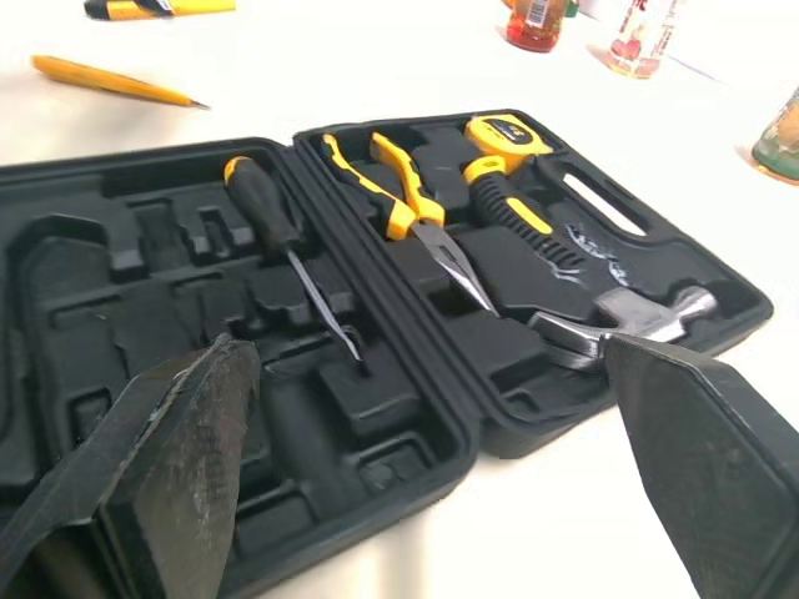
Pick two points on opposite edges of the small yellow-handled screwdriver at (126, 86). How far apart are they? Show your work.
Physical size ~ 13.0 cm
Edge pixels: (32, 63), (208, 107)
Size in pixels = sqrt((208 - 32)**2 + (107 - 63)**2) = 181 px
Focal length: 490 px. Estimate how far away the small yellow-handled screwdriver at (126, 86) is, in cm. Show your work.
Distance = focal length * physical size / size in pixels = 490 * 13.0 / 181 = 35.2 cm
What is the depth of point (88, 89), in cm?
36.7
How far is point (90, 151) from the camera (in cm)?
31.0
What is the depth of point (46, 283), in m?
0.22
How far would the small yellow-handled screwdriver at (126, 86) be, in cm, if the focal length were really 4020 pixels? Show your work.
Distance = focal length * physical size / size in pixels = 4020 * 13.0 / 181 = 288.7 cm
